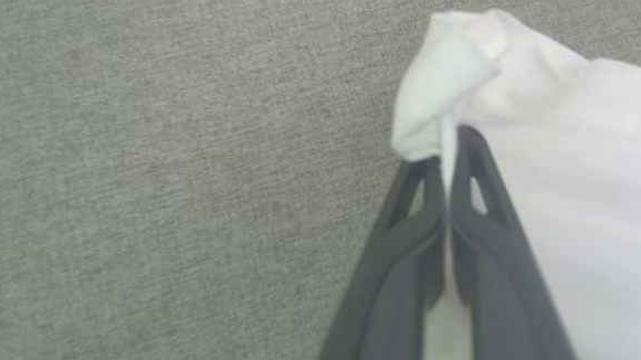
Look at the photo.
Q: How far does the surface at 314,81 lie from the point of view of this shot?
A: 19 centimetres.
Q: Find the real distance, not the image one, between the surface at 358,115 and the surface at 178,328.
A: 8 centimetres.
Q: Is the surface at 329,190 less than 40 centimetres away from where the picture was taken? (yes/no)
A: Yes.
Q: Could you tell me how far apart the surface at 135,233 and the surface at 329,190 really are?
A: 6 centimetres.
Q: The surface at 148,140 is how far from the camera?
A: 19 centimetres.
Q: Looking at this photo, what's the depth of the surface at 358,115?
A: 19 centimetres.
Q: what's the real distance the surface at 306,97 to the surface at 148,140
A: 5 centimetres.
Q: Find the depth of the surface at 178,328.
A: 18 centimetres.
